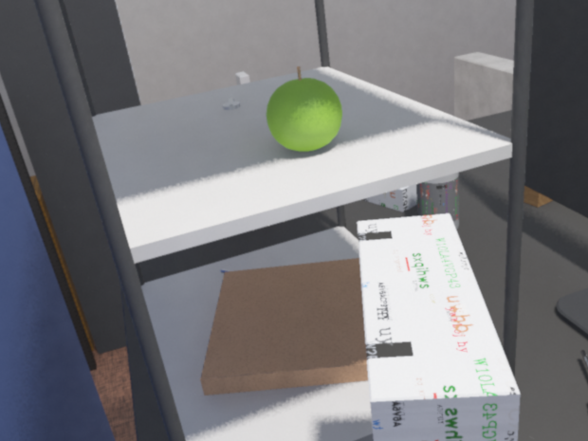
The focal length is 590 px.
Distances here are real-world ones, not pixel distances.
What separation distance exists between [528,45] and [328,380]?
1.103ft

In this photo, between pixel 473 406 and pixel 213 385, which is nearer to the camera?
pixel 473 406

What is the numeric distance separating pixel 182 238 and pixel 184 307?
35.5 cm

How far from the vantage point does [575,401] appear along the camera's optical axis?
1.678 feet

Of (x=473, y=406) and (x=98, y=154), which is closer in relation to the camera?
(x=473, y=406)

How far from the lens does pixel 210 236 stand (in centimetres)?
37.2

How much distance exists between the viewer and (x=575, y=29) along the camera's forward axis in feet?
1.966

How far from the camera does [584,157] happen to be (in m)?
0.632

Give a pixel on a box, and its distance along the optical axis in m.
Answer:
[287, 328], 0.605 m

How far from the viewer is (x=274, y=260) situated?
0.777m

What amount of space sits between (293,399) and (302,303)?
12.6 centimetres

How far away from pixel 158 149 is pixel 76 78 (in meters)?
0.218

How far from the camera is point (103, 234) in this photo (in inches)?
80.70

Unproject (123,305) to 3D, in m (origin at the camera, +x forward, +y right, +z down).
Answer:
(0.745, -0.216, 0.108)

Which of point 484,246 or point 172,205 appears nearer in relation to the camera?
point 172,205

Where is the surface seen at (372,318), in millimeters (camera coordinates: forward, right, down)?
(286, 38, 48)

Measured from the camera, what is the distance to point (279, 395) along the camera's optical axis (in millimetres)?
550

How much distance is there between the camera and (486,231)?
2.604 ft
